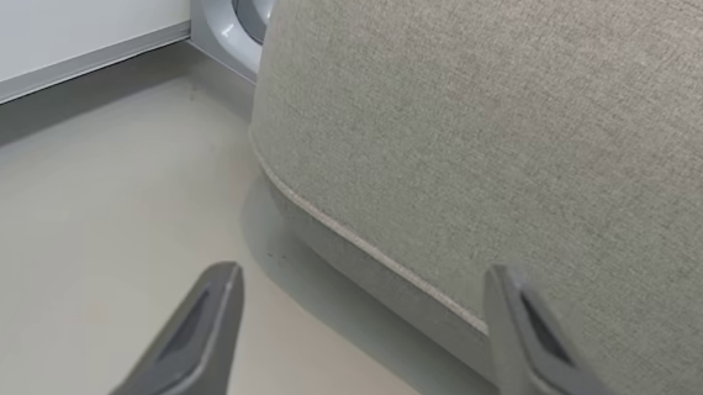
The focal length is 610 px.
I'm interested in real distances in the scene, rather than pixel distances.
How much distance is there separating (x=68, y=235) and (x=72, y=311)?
0.080 meters

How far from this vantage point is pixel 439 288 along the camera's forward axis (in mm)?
385

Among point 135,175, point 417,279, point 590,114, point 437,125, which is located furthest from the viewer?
point 135,175

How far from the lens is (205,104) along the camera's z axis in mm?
674

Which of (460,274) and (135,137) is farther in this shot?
(135,137)

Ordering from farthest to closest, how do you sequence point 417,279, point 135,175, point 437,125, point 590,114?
point 135,175 > point 417,279 > point 437,125 > point 590,114

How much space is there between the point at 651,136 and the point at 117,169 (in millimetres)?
461

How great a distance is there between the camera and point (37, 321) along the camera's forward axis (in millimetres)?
435

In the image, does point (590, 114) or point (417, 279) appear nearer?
point (590, 114)

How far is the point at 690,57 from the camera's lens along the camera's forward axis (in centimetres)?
27.1

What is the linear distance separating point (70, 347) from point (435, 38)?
33.0 centimetres

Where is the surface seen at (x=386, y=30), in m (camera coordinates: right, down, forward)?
(0.019, -0.090, 0.333)

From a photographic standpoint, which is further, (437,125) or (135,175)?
(135,175)

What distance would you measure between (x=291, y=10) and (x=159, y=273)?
243mm

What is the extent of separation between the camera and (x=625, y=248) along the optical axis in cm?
29.9

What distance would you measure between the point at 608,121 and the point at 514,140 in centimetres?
4.5

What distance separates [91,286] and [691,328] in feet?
1.356

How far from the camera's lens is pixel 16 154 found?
1.813 feet

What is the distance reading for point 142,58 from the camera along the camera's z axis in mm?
712

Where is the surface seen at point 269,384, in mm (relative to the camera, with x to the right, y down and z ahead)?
(-61, 140, 440)

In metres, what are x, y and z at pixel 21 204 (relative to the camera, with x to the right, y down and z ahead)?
(-0.284, 0.006, 0.513)

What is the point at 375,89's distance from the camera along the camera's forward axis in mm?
348

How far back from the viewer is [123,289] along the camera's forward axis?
0.472 metres
